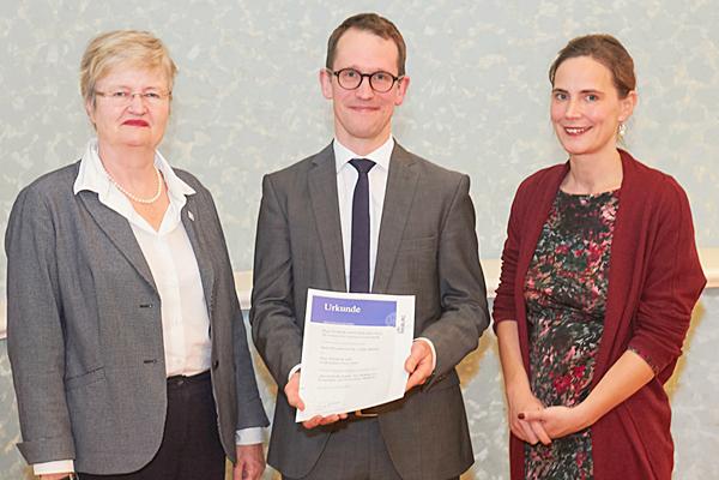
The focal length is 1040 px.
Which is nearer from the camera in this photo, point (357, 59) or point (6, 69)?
point (357, 59)

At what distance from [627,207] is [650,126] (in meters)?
1.63

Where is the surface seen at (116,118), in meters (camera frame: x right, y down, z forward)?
(-0.56, -0.28, 2.39)

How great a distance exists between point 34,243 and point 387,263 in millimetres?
813

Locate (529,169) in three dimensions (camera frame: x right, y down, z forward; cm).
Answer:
(65, -27, 395)

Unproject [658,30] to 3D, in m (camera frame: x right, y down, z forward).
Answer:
(1.14, -0.80, 3.94)

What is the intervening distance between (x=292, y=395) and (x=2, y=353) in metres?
1.38

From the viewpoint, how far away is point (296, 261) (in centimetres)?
254

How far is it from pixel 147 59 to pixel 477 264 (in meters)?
0.94

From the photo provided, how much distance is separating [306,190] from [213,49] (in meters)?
1.29

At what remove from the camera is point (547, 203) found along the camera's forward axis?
261cm

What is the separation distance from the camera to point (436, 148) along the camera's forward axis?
390 cm

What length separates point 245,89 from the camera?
3.72 metres

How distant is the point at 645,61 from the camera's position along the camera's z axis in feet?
12.9

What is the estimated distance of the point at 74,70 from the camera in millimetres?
3572

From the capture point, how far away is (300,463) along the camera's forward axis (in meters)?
2.51

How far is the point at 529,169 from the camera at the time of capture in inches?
155

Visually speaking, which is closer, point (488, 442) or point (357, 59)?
point (357, 59)

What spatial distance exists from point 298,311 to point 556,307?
63cm

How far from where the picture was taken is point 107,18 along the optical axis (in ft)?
11.7

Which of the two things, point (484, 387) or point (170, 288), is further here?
point (484, 387)
